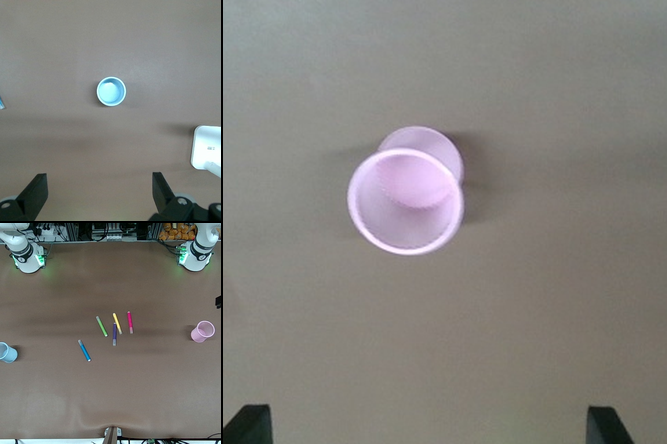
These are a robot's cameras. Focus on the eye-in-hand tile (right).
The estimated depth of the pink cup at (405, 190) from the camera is 50.9 centimeters.
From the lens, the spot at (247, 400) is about 63.7 centimeters away.
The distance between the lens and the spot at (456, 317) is 57.3 centimeters.
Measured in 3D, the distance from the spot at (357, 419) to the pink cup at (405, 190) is 30.2 centimeters.
